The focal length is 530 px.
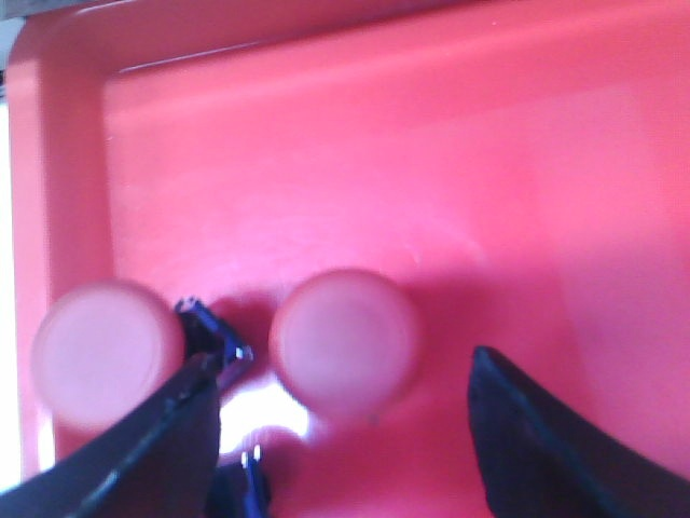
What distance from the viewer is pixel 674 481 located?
68 mm

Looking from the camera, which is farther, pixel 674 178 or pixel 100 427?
pixel 674 178

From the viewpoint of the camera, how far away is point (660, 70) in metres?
0.213

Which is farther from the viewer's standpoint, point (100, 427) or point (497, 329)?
point (497, 329)

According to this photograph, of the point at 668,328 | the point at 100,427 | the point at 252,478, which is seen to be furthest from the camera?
the point at 668,328

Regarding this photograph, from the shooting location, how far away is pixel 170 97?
0.750 feet

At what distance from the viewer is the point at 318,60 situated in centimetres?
22.7

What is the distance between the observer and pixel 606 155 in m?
0.208

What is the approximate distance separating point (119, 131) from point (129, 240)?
0.159 feet

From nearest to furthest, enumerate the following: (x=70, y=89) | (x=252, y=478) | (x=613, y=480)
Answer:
1. (x=613, y=480)
2. (x=252, y=478)
3. (x=70, y=89)

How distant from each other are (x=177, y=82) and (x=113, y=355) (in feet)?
0.462

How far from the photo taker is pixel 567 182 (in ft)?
0.678

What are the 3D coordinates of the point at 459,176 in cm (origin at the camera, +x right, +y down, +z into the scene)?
(4.7, -2.8, 21.1)

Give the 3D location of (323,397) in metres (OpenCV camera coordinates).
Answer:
(-0.004, 0.035, 0.124)

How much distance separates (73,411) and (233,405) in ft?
0.257

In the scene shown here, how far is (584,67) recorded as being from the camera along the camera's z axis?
21.6 cm

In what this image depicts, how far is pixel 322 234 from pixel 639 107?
134 millimetres

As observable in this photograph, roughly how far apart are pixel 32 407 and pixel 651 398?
21.1 centimetres

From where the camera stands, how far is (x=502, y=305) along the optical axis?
0.653ft

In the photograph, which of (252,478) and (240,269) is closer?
(252,478)

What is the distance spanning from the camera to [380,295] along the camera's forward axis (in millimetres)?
128

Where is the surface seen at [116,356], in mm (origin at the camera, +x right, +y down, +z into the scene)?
(-54, 27, 129)

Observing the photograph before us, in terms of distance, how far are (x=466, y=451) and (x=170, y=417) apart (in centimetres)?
13.4
